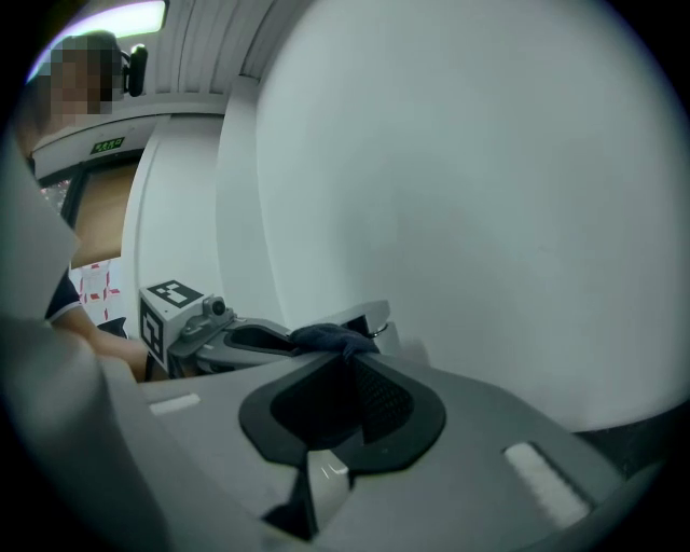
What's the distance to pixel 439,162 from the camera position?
about 0.140 meters
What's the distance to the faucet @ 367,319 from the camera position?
about 0.138 meters
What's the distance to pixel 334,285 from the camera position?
about 0.313 meters
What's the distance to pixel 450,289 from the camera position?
about 0.156 meters
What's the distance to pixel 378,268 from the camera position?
about 0.228 meters
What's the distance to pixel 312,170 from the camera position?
about 0.323 meters
